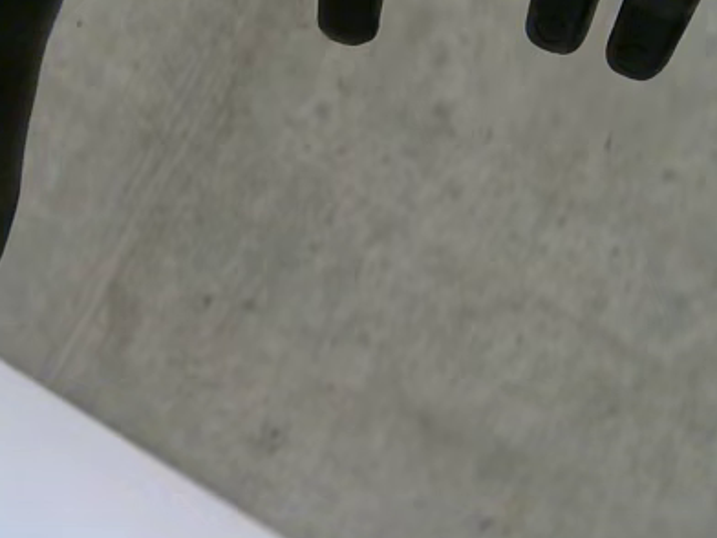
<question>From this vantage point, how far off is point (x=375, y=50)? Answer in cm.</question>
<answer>It's 63.2 cm away.</answer>
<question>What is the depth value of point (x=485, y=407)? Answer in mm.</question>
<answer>It's 639 mm away.</answer>
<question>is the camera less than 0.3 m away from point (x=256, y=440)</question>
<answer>No.</answer>
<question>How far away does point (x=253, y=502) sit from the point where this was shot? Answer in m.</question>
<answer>Roughly 0.670 m from the viewpoint.</answer>
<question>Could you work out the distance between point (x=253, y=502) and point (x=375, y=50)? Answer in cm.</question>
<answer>Roughly 42.4 cm.</answer>
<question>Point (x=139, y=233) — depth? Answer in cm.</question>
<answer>66.9 cm.</answer>
